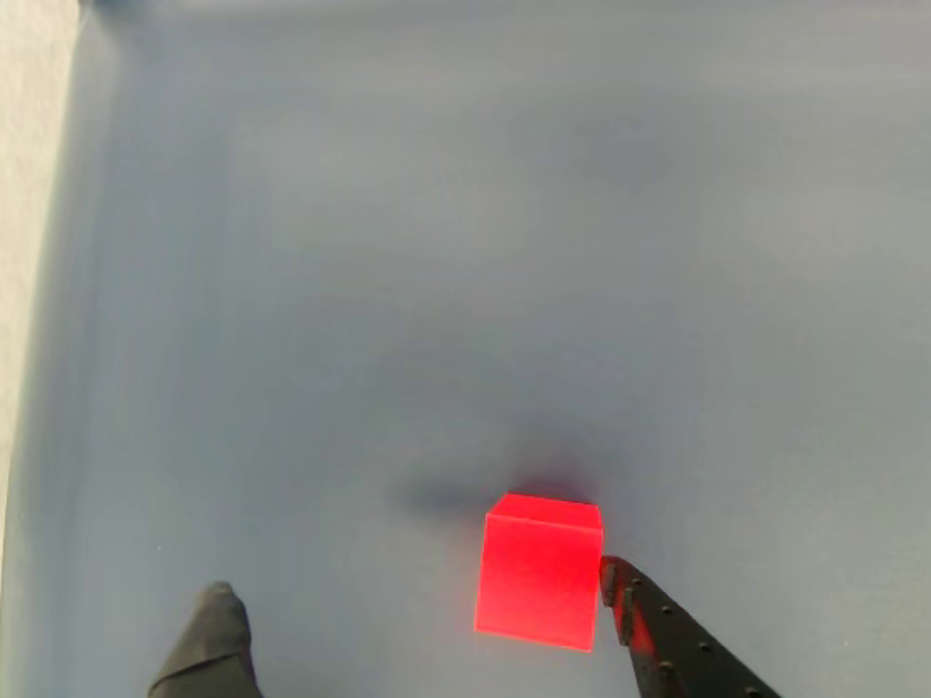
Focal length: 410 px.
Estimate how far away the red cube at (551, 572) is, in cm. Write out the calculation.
Physical size ≈ 3.2 cm
Opposite edges: (479, 565), (598, 578)
Apparent size = √((598 - 479)² + (578 - 565)²) = 120 px
Distance = focal length × physical size / apparent size = 410 × 3.2 / 120 = 10.9 cm
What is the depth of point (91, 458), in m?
0.152
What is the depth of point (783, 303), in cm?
14.4
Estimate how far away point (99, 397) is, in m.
0.152
